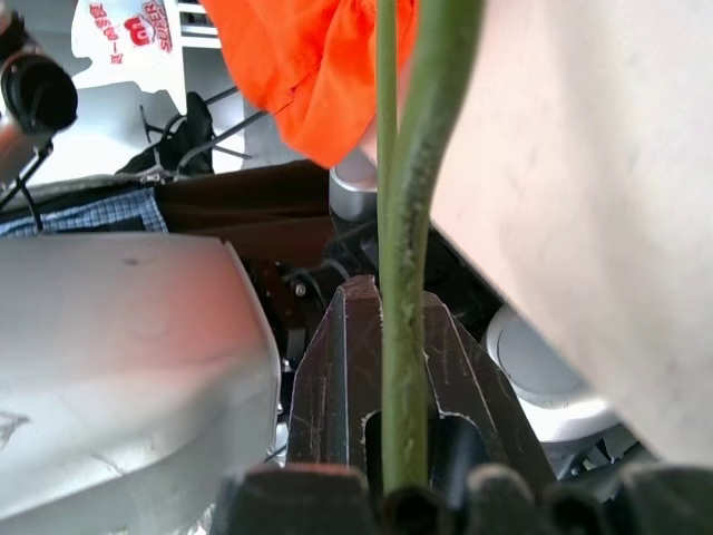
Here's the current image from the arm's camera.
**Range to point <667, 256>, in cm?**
Approximately 10.3 cm

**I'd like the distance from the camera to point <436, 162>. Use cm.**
Approximately 7.3 cm

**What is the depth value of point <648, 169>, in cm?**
Approximately 10.7 cm

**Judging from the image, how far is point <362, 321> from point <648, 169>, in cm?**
Approximately 8.5 cm

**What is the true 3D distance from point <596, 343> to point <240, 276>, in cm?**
Approximately 20.1 cm

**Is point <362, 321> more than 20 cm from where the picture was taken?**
Nope

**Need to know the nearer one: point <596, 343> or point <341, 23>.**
Point <596, 343>

